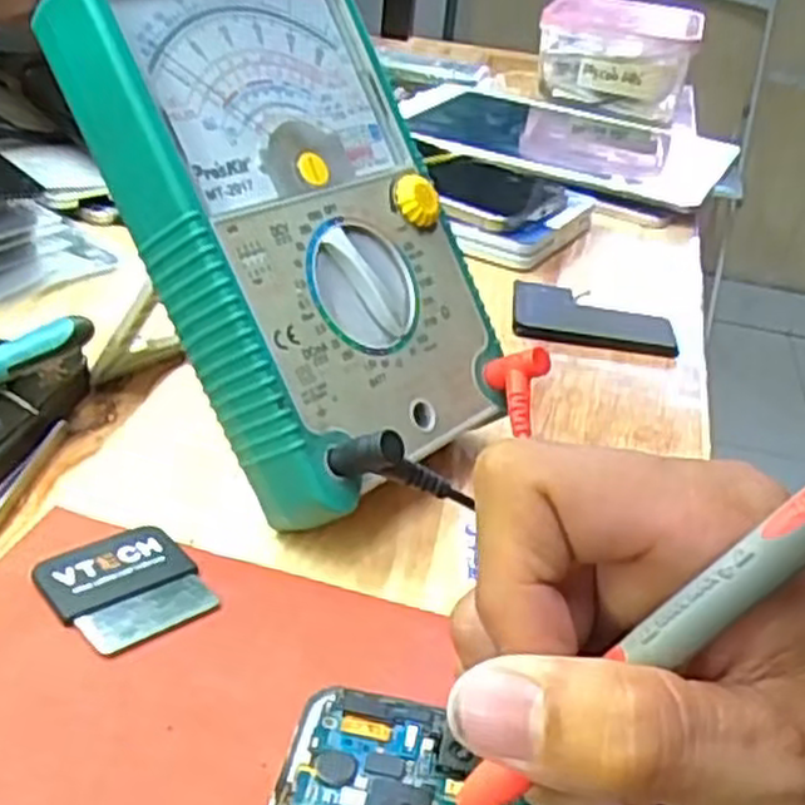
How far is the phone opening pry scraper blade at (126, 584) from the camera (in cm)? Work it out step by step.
Endpoints: (56, 617), (191, 558)
Actual span ≈ 4.1 cm
Apparent span = √((191 - 56)² + (617 - 558)²) = 147 px
Focal length ≈ 960 px
Depth = focal length · actual span / apparent span = 960 · 4.1 / 147 = 26.8 cm
